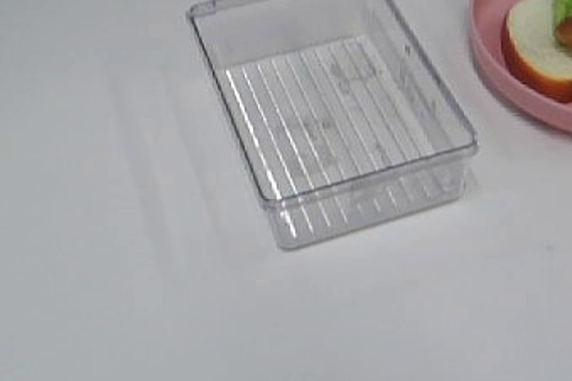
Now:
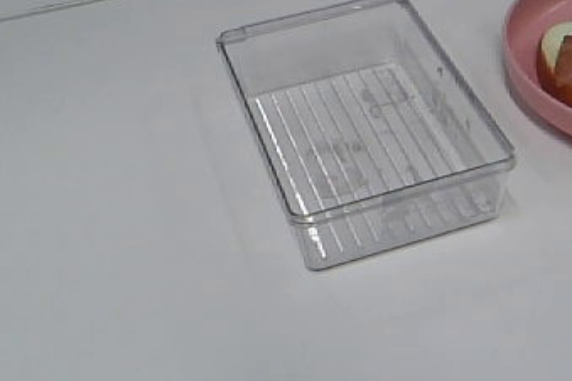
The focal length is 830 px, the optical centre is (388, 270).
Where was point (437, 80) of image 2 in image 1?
[405, 57]
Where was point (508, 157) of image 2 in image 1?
[472, 143]
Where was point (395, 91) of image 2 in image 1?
[364, 66]
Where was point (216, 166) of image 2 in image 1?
[188, 142]
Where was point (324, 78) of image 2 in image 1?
[294, 51]
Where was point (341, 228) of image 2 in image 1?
[312, 211]
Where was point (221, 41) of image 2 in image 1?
[192, 14]
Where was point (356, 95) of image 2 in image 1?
[326, 68]
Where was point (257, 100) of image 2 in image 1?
[227, 72]
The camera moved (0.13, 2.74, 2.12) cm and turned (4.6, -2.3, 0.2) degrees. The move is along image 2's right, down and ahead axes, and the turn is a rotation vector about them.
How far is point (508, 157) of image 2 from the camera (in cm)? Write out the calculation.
Same point in image 1: (472, 143)
Lens distortion: small
Corrected for the turn = (472, 143) rotated by (-4.6, 2.3, -0.2) degrees = (505, 210)
Parallax in y = 210 - 157 = 53 px
Pixels from centre = 210 - 270 = -60 px
Depth = (focal length * move down - pixels from centre * move ahead) / parallax = (830 * 2.74 - (-60) * 2.12) / 53 = (2274.2 - (-127.2)) / 53 = 2401.4 / 53 = 45.3 cm
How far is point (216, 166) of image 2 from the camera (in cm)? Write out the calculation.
Same point in image 1: (188, 142)
Lens distortion: small
Corrected for the turn = (188, 142) rotated by (-4.6, 2.3, -0.2) degrees = (224, 211)
Parallax in y = 211 - 166 = 45 px
Pixels from centre = 211 - 270 = -59 px
Depth = (focal length * move down - pixels from centre * move ahead) / parallax = (830 * 2.74 - (-59) * 2.12) / 45 = (2274.2 - (-125.08)) / 45 = 2399.28 / 45 = 53.3 cm
